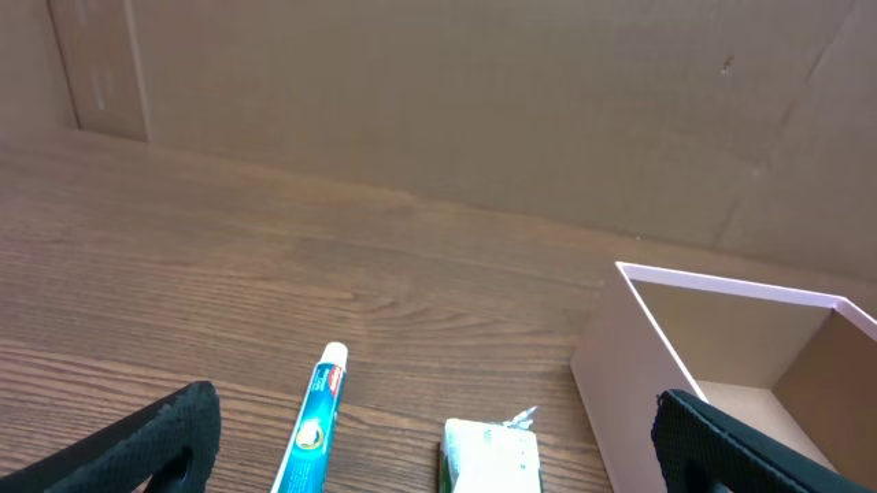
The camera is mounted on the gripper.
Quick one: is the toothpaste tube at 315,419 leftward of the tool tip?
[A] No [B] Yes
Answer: [B]
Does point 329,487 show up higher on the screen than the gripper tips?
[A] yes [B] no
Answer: [B]
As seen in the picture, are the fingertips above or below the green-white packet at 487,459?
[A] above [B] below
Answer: [A]
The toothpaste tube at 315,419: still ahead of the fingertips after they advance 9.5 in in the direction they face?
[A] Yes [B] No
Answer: [B]
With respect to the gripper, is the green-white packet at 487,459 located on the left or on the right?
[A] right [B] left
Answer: [A]
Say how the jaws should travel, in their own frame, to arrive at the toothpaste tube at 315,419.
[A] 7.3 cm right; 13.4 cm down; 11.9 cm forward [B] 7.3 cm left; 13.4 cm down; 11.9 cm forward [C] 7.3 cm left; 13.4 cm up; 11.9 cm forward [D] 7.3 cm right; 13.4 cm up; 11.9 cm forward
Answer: [B]
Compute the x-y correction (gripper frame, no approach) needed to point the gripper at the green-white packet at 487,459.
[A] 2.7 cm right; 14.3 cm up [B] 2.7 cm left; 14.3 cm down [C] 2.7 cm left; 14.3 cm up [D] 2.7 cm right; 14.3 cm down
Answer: [D]
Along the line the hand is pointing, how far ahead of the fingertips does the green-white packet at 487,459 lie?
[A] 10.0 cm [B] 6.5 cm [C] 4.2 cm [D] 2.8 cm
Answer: [A]
